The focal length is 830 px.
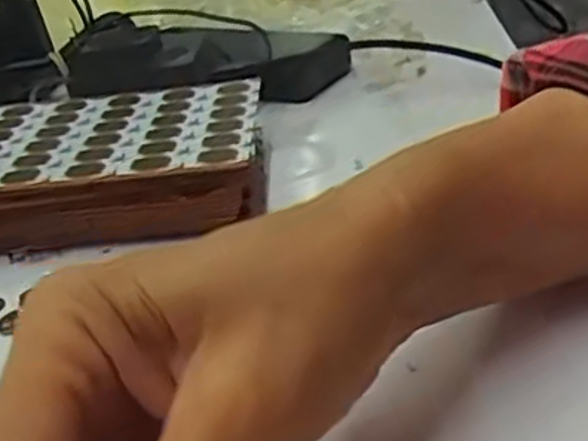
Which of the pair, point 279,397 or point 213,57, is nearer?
point 279,397

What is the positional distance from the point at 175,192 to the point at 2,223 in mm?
80

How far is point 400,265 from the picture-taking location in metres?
0.22

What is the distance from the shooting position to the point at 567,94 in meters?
0.30

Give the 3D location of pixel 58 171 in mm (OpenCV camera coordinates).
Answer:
(-106, -22, 372)

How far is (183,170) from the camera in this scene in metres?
0.36

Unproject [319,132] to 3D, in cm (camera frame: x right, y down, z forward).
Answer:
(1.5, -5.0, 48.1)

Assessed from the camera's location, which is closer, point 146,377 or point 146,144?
point 146,377

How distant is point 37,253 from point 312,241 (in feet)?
0.70

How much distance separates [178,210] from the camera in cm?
37.0

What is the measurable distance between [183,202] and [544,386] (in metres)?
0.17

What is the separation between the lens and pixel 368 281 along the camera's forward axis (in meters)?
0.21

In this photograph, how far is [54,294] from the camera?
18.8 centimetres

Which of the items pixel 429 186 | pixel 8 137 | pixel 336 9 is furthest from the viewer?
pixel 336 9

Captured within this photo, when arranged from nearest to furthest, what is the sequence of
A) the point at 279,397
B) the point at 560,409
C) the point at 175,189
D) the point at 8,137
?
1. the point at 279,397
2. the point at 560,409
3. the point at 175,189
4. the point at 8,137

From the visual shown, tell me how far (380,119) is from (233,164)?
6.21 inches

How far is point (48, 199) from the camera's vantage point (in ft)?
1.20

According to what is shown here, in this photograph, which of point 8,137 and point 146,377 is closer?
point 146,377

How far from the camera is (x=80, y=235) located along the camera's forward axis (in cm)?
37.6

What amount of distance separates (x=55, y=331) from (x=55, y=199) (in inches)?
7.55

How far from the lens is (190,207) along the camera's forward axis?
1.213 ft

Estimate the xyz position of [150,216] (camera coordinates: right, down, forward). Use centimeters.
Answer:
(-6.4, -0.2, 37.1)
